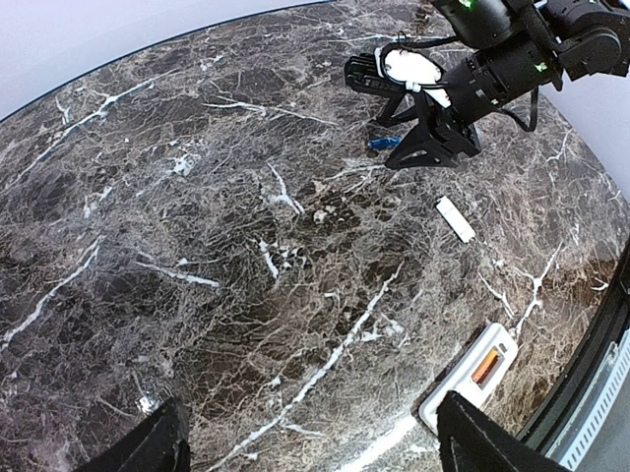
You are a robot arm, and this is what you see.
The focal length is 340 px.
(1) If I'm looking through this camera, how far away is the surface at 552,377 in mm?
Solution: It's about 310 millimetres away.
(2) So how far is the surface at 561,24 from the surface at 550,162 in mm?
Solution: They're about 356 millimetres apart.
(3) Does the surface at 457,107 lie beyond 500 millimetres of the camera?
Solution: No.
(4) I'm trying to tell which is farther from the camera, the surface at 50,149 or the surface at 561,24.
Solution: I'd go with the surface at 50,149.
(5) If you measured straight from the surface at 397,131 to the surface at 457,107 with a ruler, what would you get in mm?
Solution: My estimate is 139 millimetres.
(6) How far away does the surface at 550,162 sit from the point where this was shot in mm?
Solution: The surface at 550,162 sits about 460 millimetres away.
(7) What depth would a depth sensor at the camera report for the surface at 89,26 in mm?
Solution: That's 348 millimetres.
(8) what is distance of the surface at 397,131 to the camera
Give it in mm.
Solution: I'd estimate 416 millimetres.
